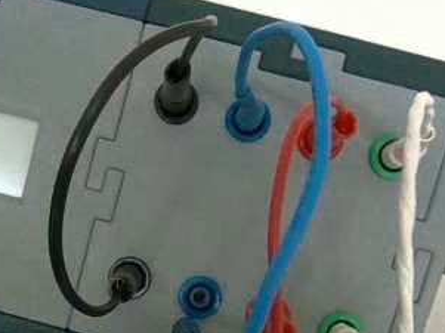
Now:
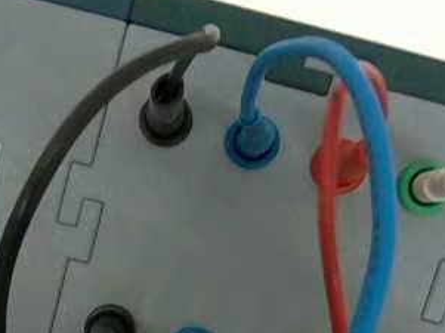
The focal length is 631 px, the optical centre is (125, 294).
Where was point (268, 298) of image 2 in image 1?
[262, 251]
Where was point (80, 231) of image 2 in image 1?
[104, 195]
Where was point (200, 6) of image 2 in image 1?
[203, 8]
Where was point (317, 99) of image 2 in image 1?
[301, 84]
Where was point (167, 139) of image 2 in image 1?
[178, 117]
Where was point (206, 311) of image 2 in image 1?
[210, 262]
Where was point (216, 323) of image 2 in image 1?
[218, 272]
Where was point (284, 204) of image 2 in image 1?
[275, 172]
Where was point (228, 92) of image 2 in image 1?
[227, 79]
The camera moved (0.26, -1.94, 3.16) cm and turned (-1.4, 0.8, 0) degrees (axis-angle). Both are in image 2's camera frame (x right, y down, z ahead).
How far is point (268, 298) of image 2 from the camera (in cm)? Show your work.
Same point in image 1: (262, 251)
Lens distortion: small
With the camera's turn undone = (262, 251) rotated by (1.4, -0.8, 0) degrees = (253, 236)
Disparity in y = 236 - 298 = -62 px
Pixels from centre = 236 - 294 = -58 px
Depth = (focal length * move down - pixels from centre * move ahead) / disparity = (631 * (-1.94) - (-58) * 3.16) / (-62) = (-1224.14 - (-183.28)) / (-62) = -1040.86 / (-62) = 16.8 cm
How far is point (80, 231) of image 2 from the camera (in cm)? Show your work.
Same point in image 1: (104, 195)
Lens distortion: small
With the camera's turn undone = (104, 195) rotated by (1.4, -0.8, 0) degrees = (95, 179)
Disparity in y = 179 - 231 = -52 px
Pixels from centre = 179 - 294 = -115 px
Depth = (focal length * move down - pixels from centre * move ahead) / disparity = (631 * (-1.94) - (-115) * 3.16) / (-52) = (-1224.14 - (-363.4)) / (-52) = -860.74 / (-52) = 16.6 cm
